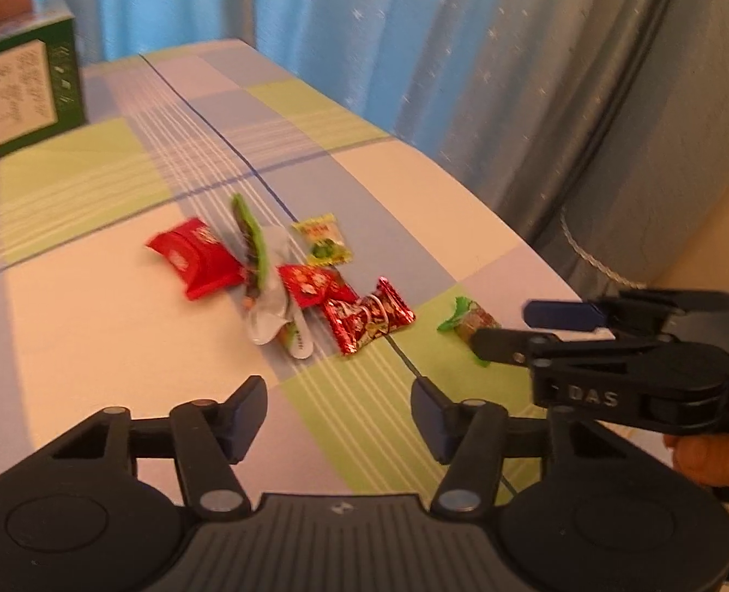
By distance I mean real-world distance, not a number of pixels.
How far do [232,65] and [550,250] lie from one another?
1.061 m

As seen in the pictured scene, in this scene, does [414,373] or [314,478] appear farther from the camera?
[414,373]

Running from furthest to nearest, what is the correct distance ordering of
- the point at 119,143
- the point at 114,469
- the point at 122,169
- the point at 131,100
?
the point at 131,100
the point at 119,143
the point at 122,169
the point at 114,469

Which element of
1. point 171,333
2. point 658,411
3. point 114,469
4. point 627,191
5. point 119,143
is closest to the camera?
point 114,469

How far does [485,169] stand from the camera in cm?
105.9

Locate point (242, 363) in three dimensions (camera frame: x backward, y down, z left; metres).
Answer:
(-0.218, 0.038, 0.067)

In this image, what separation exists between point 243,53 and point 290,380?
1.758 feet

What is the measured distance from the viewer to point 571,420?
3.38 inches

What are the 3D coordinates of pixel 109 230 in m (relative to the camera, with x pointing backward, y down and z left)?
(-0.253, -0.047, 0.185)

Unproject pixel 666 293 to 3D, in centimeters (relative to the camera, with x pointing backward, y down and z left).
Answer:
(-19.6, 0.0, -18.2)

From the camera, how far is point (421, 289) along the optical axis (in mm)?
281

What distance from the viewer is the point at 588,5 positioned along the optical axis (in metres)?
0.655

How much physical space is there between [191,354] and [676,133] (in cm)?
108.2

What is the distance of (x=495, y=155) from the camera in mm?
1020

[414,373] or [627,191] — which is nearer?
[414,373]

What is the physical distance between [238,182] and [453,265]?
18.4 centimetres

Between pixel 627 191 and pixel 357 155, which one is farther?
pixel 627 191

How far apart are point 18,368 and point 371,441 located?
0.212 metres

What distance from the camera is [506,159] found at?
3.311ft

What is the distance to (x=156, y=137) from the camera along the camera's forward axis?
334 millimetres

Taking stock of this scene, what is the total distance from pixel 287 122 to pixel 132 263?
0.748ft

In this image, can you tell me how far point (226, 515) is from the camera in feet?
0.186

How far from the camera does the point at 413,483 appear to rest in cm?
19.4
